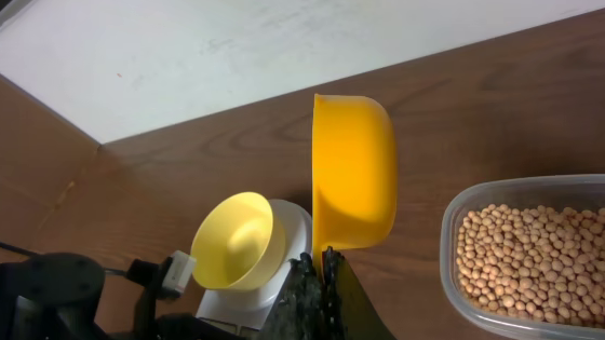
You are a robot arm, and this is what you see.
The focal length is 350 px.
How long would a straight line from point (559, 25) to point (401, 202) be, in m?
It's about 0.313 m.
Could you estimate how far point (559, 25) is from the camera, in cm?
About 43.8 cm.
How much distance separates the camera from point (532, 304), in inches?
That's 9.4 in.
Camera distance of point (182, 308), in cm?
That's 49.6 cm.
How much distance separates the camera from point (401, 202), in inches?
Its depth is about 16.2 in.
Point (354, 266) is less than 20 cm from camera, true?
No
